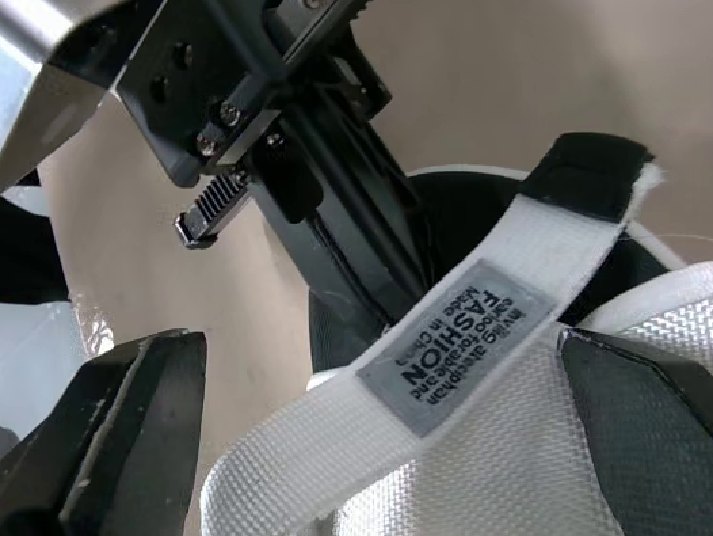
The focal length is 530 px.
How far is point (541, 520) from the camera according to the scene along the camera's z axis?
9.5 cm

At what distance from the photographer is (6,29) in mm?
78

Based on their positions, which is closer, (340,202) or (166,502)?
(166,502)

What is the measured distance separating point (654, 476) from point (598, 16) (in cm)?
10.6

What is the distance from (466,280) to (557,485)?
41mm

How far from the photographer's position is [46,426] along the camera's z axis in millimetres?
61

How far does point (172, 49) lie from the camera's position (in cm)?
11.3

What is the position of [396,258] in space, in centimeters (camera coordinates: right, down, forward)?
(0.9, -0.2, 11.8)

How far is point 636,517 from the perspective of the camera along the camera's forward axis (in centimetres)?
7.9

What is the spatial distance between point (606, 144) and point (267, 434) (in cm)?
8.8

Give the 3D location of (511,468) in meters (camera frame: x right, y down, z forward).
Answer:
(0.029, 0.038, 0.099)

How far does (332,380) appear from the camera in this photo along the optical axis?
0.314 ft

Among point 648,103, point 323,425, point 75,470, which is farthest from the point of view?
point 648,103

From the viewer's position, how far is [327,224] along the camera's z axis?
12.4cm

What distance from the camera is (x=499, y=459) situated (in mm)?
101

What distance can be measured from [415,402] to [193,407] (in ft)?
0.126

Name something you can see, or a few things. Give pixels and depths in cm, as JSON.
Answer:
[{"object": "labelled strap", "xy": [453, 352], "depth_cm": 9.6}]

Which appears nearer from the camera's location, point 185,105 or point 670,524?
point 670,524
